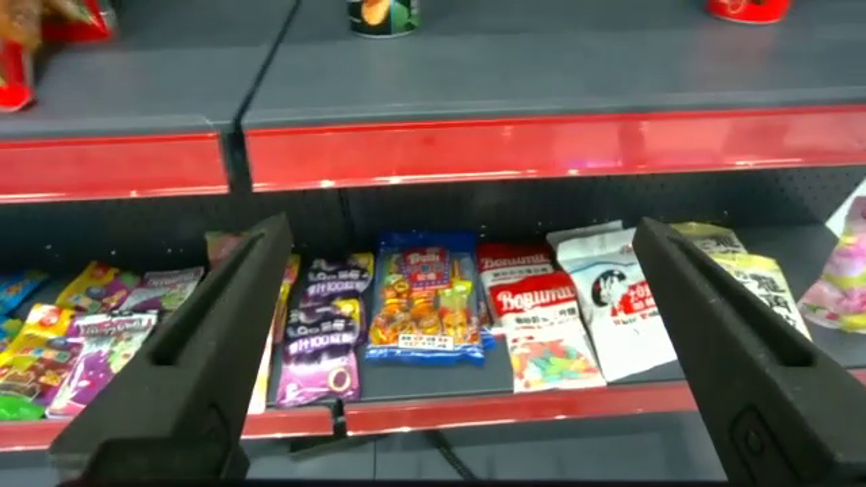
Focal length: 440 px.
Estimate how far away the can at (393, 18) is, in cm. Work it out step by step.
Actual span ≈ 6.1 cm
Opposite edges: (351, 18), (418, 18)
Span in pixels = 418 − 351 = 67 px
Depth = focal length × actual span / span in pixels = 440 × 6.1 / 67 = 40.1 cm
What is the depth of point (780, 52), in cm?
35.5
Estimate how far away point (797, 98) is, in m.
0.30
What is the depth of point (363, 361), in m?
0.62
